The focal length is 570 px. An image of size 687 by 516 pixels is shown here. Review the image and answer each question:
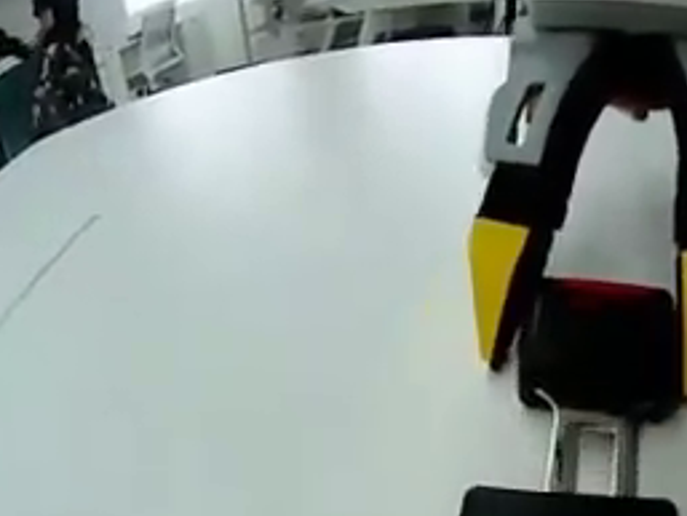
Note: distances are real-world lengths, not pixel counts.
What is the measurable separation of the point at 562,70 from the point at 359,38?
218.3 centimetres

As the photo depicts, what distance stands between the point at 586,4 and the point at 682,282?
3.97 inches

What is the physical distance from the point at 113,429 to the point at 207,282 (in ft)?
0.30

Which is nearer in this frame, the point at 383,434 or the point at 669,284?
the point at 383,434

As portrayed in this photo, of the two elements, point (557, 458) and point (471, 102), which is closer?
point (557, 458)

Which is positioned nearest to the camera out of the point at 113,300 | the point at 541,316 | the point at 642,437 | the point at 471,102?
the point at 642,437

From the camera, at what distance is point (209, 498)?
170 mm

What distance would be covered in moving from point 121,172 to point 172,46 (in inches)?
154.97

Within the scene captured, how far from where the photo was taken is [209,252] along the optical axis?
310mm

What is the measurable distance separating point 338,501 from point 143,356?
132 millimetres

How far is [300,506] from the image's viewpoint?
6.19 inches

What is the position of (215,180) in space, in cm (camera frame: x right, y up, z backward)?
(-9.5, 5.9, -40.7)

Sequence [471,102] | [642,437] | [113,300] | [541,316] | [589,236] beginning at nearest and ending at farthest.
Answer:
1. [642,437]
2. [541,316]
3. [589,236]
4. [113,300]
5. [471,102]

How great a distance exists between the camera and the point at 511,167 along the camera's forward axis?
7.44 inches

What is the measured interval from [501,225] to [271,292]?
0.12m

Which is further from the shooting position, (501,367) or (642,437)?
(501,367)

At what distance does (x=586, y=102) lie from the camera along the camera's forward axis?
196 millimetres

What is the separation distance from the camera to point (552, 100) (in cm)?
18.8

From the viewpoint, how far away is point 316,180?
35.5cm

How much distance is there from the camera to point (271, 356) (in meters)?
0.22

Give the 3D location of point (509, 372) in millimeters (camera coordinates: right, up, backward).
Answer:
(55, -38, -180)

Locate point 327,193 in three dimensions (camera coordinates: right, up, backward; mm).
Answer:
(-11, 38, -334)

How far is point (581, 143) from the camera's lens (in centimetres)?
20.0
